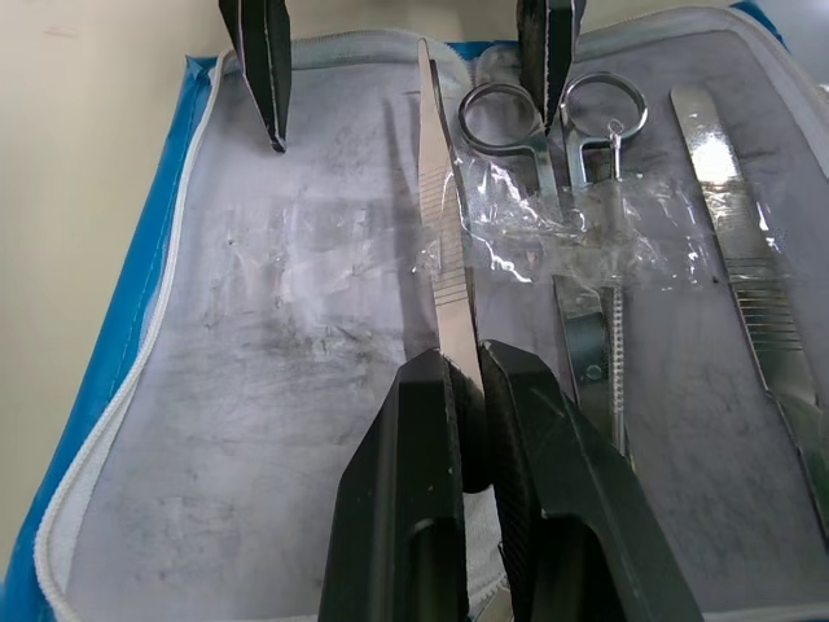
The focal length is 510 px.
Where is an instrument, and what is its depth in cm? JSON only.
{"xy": [758, 290], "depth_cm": 10.7}
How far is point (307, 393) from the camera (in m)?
0.106
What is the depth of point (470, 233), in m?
0.116
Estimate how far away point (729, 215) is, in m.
0.115
